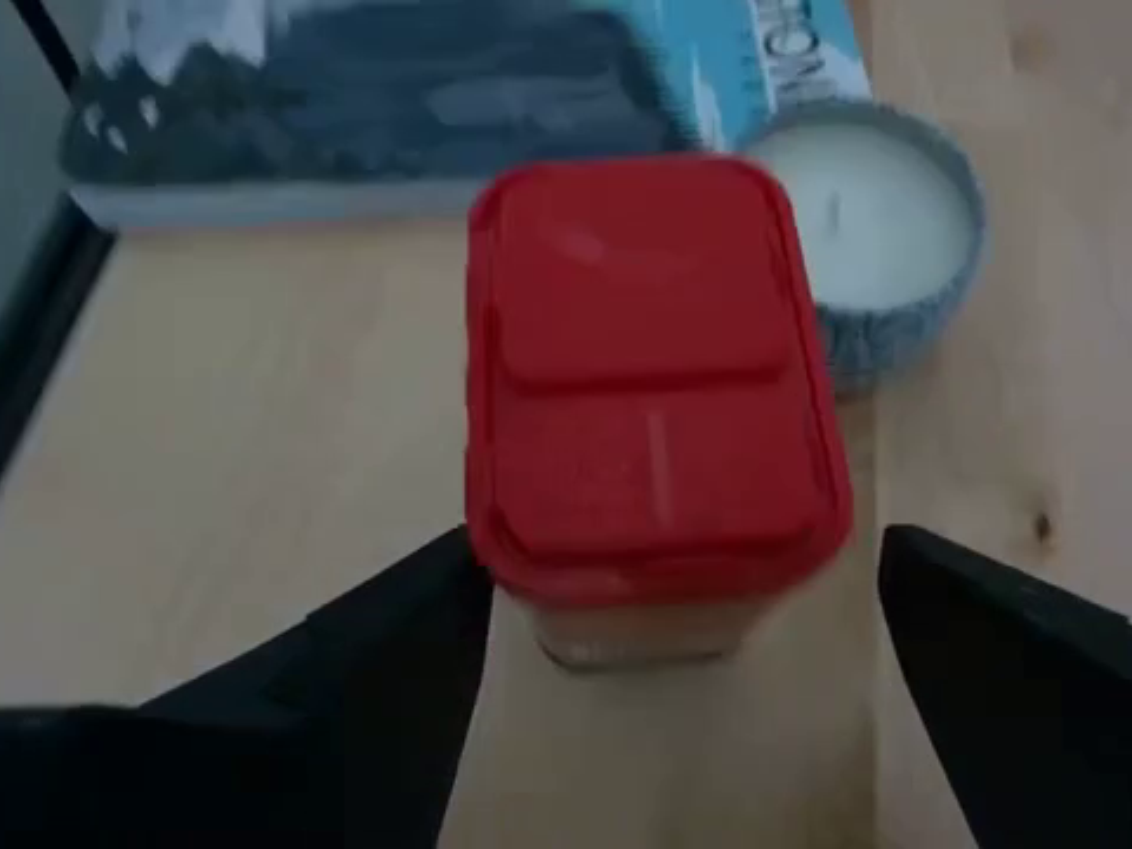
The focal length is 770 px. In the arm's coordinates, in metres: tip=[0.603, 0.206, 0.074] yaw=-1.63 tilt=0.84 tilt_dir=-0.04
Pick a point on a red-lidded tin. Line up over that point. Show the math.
Red-lidded tin: pixel (659, 482)
Spot straight below the gripper: (692, 559)
Error right in the picture ≈ -0.005 m
Error up in the picture ≈ 0.004 m
Picture right, in the arm's axes = (cos(yaw), sin(yaw)) = (cos(-1.63), sin(-1.63)) = (-0.059, -0.998)
Picture up, in the arm's axes = (-sin(yaw), cos(yaw)) = (0.998, -0.059)
Move = error right × picture right + error up × picture up = -0.005 × (-0.059, -0.998) + 0.004 × (0.998, -0.059) = (0.004, 0.005) m
Goal = tip + move = (0.603, 0.206) + (0.004, 0.005) = (0.607, 0.211) m
Distance to move = √(0.004² + 0.005²) = 0.006 m
Lined up to begin with (within 0.02 m)? 0.006 < 0.02, so yes
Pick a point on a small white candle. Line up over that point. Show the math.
Small white candle: pixel (878, 203)
Spot straight below the gripper: (692, 559)
Error right in the picture ≈ 0.048 m
Error up in the picture ≈ 0.092 m
Picture right, in the arm's axes = (cos(yaw), sin(yaw)) = (cos(-1.63), sin(-1.63)) = (-0.059, -0.998)
Picture up, in the arm's axes = (-sin(yaw), cos(yaw)) = (0.998, -0.059)
Move = error right × picture right + error up × picture up = 0.048 × (-0.059, -0.998) + 0.092 × (0.998, -0.059) = (0.089, -0.053) m
Goal = tip + move = (0.603, 0.206) + (0.089, -0.053) = (0.692, 0.153) m
Distance to move = √(0.089² + (-0.053)²) = 0.104 m
Lined up to begin with (within 0.02 m)? 0.104 ≥ 0.02, so no
